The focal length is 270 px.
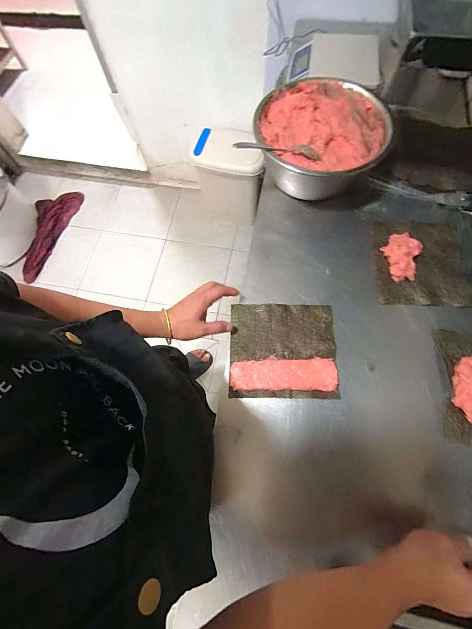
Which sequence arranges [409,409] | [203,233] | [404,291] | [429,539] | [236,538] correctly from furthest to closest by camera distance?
[203,233] → [404,291] → [409,409] → [236,538] → [429,539]

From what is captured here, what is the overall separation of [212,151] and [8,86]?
182.7 centimetres

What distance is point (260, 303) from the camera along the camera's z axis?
1.873 ft

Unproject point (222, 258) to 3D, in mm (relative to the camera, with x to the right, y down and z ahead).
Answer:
(-71, -303, 1494)

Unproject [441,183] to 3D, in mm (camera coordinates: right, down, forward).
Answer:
(450, -286, 601)

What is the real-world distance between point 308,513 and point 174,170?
168.3 cm

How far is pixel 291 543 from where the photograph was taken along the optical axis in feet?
1.446

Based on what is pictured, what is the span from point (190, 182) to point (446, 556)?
174.5 cm

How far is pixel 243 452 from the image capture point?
0.485 m

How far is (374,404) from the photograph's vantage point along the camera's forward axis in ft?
1.619

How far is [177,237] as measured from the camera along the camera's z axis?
65.15 inches

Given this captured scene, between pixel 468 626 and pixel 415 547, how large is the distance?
13.9 cm

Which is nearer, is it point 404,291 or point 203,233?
point 404,291

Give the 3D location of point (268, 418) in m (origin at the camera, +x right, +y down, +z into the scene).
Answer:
(0.059, 0.190, 0.501)

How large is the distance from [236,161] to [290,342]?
3.261 feet

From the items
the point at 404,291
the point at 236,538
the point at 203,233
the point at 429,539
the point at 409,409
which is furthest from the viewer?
the point at 203,233

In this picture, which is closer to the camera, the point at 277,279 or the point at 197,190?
the point at 277,279

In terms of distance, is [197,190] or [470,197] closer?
[470,197]

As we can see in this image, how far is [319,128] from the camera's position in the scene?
60.1 centimetres

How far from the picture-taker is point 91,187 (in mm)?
1718

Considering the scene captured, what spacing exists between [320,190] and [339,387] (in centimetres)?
43.1

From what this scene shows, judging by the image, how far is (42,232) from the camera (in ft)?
5.056

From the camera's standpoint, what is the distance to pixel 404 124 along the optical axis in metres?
0.667
